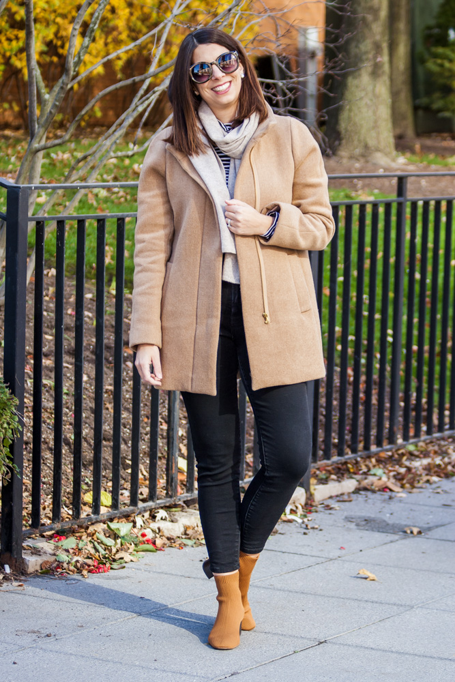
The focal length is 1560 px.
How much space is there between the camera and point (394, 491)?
28.3 feet

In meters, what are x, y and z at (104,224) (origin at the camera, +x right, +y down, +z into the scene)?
(-0.54, -0.51, 6.82)

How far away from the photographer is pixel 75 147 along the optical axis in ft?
65.7

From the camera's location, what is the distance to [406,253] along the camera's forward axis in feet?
54.0

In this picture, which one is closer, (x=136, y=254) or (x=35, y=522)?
(x=136, y=254)

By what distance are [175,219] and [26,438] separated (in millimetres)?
2808

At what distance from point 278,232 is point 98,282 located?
203 centimetres

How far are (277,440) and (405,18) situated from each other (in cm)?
2527

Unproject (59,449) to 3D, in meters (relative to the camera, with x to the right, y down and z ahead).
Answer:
(-0.71, 0.46, 6.60)

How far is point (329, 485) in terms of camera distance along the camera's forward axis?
8445 millimetres

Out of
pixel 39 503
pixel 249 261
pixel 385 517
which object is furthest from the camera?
pixel 385 517

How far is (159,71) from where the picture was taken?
831cm

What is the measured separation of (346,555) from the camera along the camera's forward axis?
693 cm

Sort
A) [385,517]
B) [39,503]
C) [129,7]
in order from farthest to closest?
1. [129,7]
2. [385,517]
3. [39,503]

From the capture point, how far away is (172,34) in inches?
753

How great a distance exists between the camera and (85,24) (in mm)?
22836

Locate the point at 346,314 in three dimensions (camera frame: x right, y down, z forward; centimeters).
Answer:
(68, -15, 884)

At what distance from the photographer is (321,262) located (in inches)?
330

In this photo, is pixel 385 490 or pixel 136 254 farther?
pixel 385 490

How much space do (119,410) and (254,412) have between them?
1.84 meters

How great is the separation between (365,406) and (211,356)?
14.0ft

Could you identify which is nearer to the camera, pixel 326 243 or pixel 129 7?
pixel 326 243

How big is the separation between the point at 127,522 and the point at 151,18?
47.5ft
